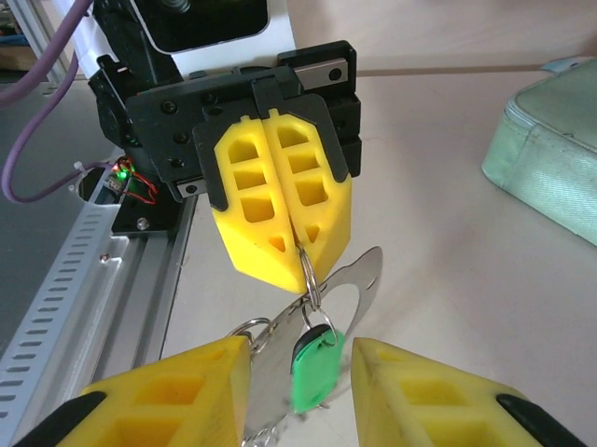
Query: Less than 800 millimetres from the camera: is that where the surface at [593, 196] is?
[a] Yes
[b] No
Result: a
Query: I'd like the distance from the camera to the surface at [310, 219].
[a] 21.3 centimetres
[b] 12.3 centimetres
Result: b
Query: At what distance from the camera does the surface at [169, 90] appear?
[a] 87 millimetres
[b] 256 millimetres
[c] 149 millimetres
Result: c
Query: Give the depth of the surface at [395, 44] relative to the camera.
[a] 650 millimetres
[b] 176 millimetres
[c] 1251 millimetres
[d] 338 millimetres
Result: a
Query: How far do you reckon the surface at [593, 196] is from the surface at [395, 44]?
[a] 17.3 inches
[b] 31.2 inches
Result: a
